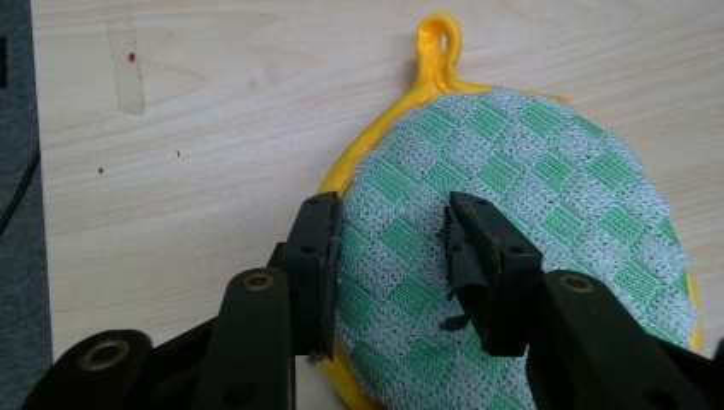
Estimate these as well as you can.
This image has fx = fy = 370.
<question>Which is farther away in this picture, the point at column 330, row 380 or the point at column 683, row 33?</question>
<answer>The point at column 683, row 33.</answer>
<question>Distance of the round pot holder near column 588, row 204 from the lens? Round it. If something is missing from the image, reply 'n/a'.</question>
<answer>11 cm.</answer>
